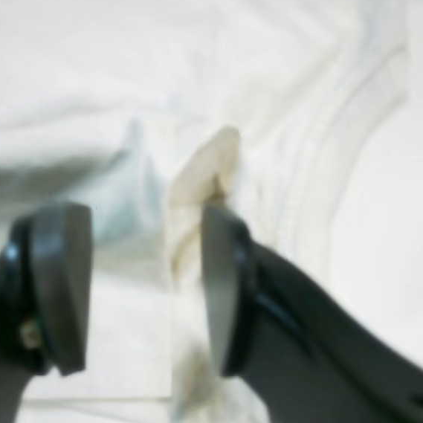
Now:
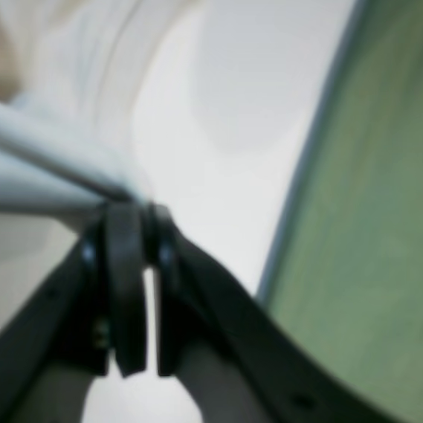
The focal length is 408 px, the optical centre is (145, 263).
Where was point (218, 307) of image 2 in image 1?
on the gripper
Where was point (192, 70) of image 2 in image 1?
[317, 247]
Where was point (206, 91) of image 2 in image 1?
[334, 268]
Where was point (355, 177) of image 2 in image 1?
out of view
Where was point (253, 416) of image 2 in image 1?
on the gripper
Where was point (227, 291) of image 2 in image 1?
on the gripper
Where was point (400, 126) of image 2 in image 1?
out of view
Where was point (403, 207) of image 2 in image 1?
out of view
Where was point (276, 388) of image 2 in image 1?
on the gripper
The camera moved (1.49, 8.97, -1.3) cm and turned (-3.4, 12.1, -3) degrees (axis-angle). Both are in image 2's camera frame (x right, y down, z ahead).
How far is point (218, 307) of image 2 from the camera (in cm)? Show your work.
Match in image 1: it moves with the camera, so can't triangulate
Estimated depth ≈ 8.0 cm
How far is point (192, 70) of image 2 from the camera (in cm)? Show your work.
Match in image 1: (317, 247)
Lens distortion: small
Corrected for the turn = (317, 247) rotated by (3.4, -12.1, 3) degrees = (224, 231)
Disparity in y = 231 − 70 = 161 px
Pixels from centre = 231 − 263 = -32 px
Depth = (focal length × move down − pixels from centre × move ahead) ÷ disparity = (408 × 8.97 − (-32) × (-1.3)) ÷ 161 = (3659.76 − 41.6) ÷ 161 = 3618.16 ÷ 161 = 22.5 cm
